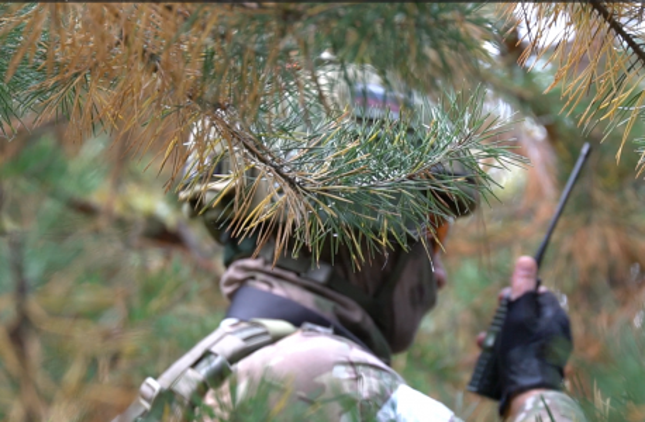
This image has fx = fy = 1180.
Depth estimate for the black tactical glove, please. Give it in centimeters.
118.3 centimetres

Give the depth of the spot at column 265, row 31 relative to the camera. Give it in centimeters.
69.7 centimetres

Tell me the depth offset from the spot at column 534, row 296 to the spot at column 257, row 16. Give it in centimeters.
-52.7 centimetres

